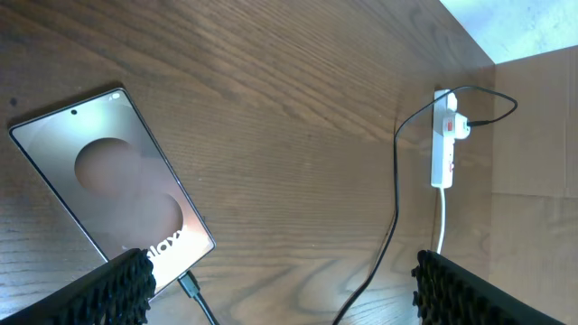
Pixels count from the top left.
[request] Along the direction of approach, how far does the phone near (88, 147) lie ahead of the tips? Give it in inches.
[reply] 5.0in.
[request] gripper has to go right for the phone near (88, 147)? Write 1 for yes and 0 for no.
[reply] 0
